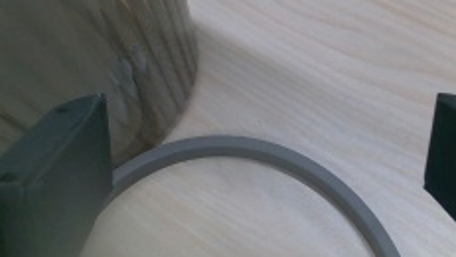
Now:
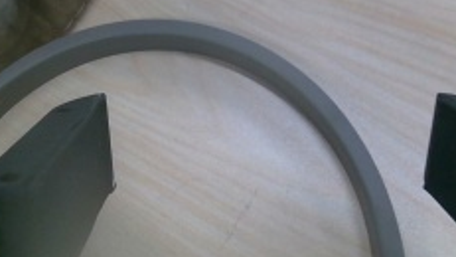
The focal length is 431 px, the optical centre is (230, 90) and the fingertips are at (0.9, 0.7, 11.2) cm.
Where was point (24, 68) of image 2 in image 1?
[138, 165]
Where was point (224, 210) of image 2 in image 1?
out of view
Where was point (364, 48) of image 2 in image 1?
[396, 169]
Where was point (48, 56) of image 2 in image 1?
[153, 154]
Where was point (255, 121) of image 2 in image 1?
[312, 221]
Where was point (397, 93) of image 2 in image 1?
[421, 208]
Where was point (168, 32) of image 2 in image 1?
[246, 145]
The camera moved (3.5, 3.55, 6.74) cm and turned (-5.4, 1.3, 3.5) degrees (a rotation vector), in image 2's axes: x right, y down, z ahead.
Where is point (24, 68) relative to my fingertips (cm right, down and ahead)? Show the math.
In image 1: (138, 165)
Lens distortion: small
With the camera's turn undone = (138, 165) rotated by (5.4, -1.3, -3.5) degrees = (132, 130)
Parallax in x = 132 - 24 = 108 px
Pixels from centre = 132 - 230 = -98 px
Depth = (focal length · move right - pixels from centre · move ahead) / parallax = (431 · 3.5 - (-98) · 6.74) / 108 = (1508.5 - (-660.52)) / 108 = 2169.02 / 108 = 20.1 cm
Right of the camera = (x - centre x) · depth / focal length = (24 - 230) · 20.1 / 431 = -9.6 cm
Down from the camera = (y - centre y) · depth / focal length = (68 - 90) · 20.1 / 431 = -1.0 cm
Offset = (right, down, depth) - fingertips = (-9.6, -1.0, 20.1) - (0.9, 0.7, 11.2) = (-10.5, -1.7, 8.9) cm
If I closed now, would that point be between the fingertips? no
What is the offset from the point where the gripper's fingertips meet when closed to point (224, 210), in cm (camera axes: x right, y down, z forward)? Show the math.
In image 1: out of view, so can't triangulate
Estimated depth ≈ 17.6 cm
Right of the camera = (x - centre x) · depth / focal length = (224 - 230) · 17.6 / 431 = -0.2 cm
Down from the camera = (y - centre y) · depth / focal length = (210 - 90) · 17.6 / 431 = 4.9 cm
Offset = (right, down, depth) - fingertips = (-0.2, 4.9, 17.6) - (0.9, 0.7, 11.2) = (-1.1, 4.2, 6.4) cm
If I closed now, would that point be between the fingertips? no
